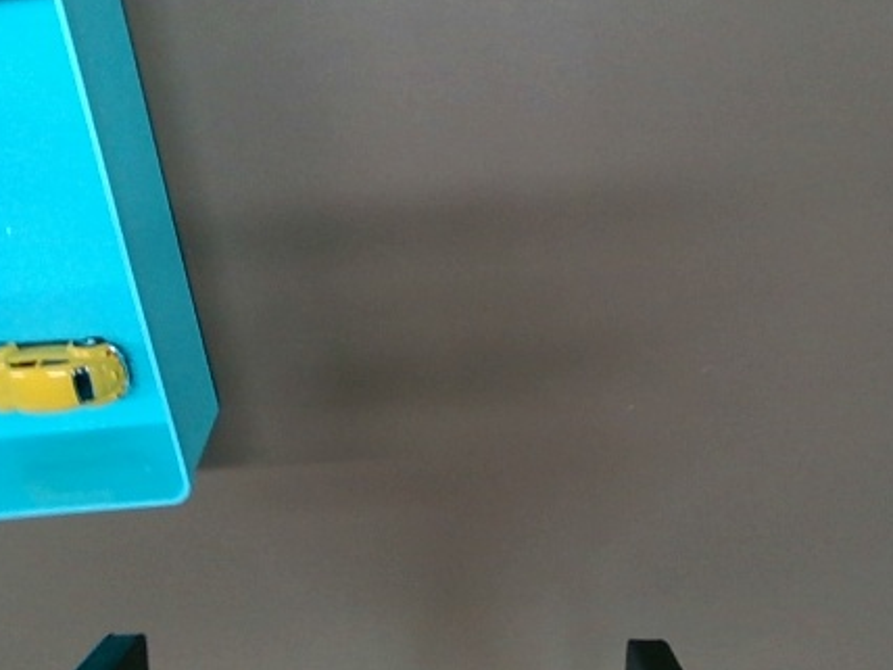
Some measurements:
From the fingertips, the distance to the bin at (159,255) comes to 15 in.
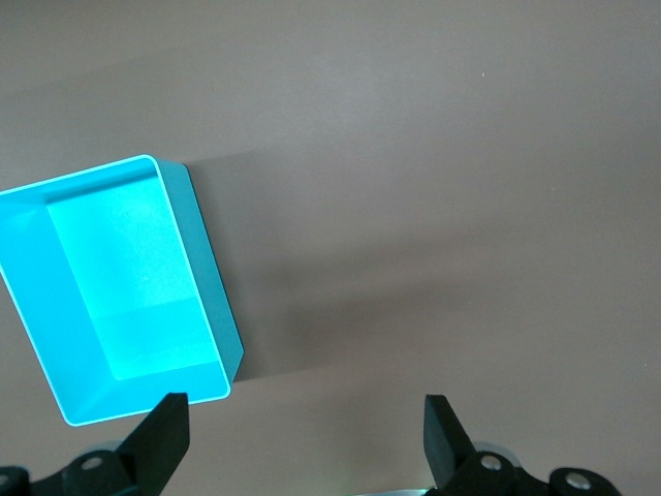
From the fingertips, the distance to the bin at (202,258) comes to 16 in.
